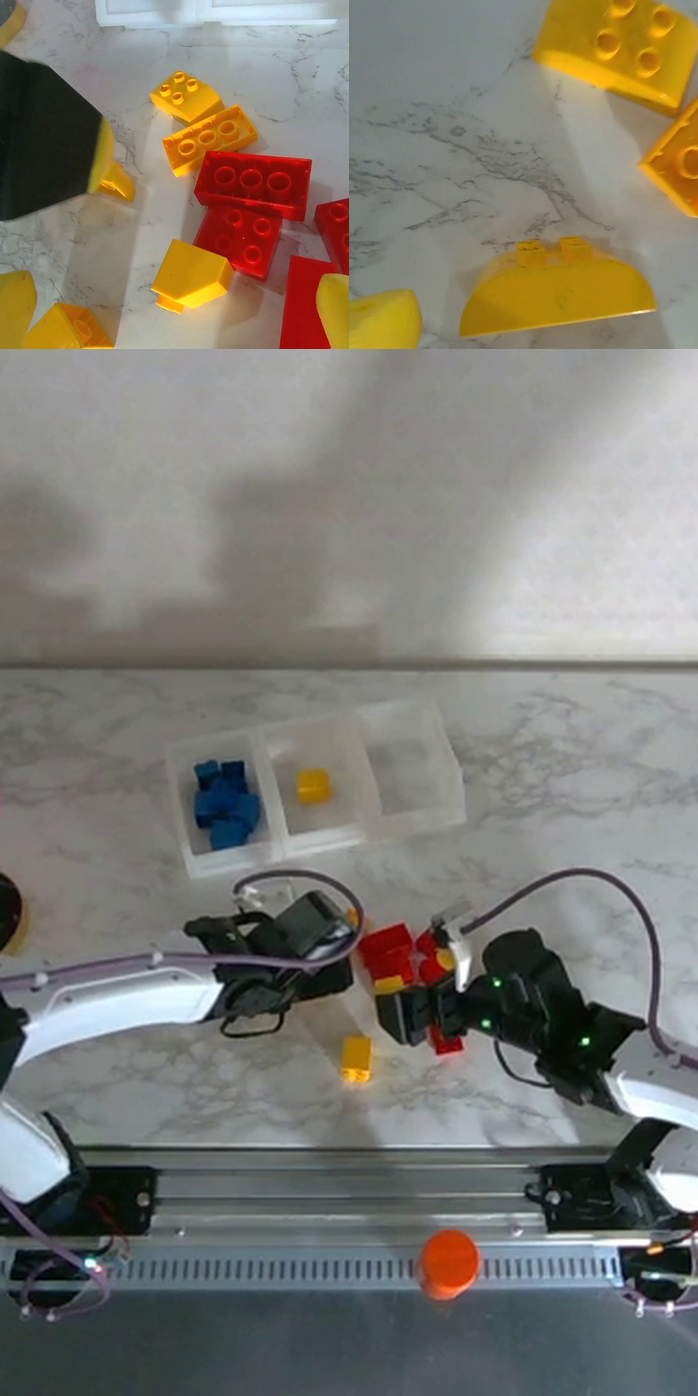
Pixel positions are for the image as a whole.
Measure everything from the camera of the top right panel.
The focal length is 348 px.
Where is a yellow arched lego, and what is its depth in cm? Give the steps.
Location: (556, 295)
Opposite edges: (472, 292), (637, 269)
Size in the image = √((637 − 472)² + (292 − 269)²) = 167 px
Physical size ≈ 5.3 cm
Distance = focal length × physical size ÷ size in the image = 348 × 5.3 ÷ 167 = 11.0 cm
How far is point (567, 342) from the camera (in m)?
0.142
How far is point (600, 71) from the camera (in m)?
0.125
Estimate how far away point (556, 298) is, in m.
0.109
